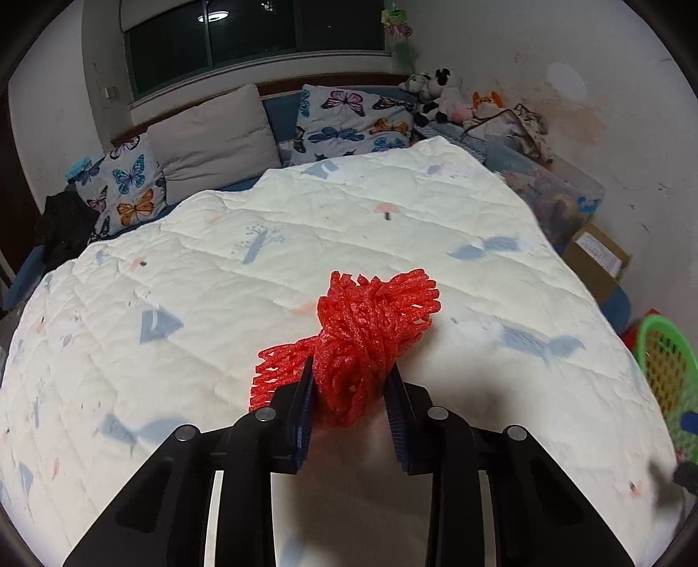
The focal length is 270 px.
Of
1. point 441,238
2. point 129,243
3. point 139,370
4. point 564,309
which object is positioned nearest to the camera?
point 139,370

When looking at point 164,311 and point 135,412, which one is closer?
point 135,412

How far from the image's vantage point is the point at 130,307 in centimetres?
19.4

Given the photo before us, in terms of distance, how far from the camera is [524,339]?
0.529 ft

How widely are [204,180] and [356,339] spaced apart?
129.1cm

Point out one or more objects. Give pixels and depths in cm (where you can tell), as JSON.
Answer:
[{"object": "white quilt", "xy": [262, 269], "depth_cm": 21.8}, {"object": "red foam net", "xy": [366, 336]}, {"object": "grey pillow", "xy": [214, 139], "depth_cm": 97.1}]

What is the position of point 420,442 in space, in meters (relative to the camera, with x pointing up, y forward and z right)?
(-0.042, 0.067, 0.021)

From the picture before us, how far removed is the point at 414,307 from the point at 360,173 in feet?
0.82

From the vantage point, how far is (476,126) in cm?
91.2

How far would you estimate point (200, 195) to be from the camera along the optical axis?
306 millimetres

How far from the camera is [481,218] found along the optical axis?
0.25m

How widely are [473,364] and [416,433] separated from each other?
4.03 inches

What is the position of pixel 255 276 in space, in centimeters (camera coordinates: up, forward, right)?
(1.7, 21.3, -7.6)

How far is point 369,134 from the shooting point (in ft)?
3.65

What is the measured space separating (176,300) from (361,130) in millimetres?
1232

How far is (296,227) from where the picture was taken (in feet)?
0.83

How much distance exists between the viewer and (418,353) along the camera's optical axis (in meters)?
0.16

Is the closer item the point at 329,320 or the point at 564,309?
the point at 329,320
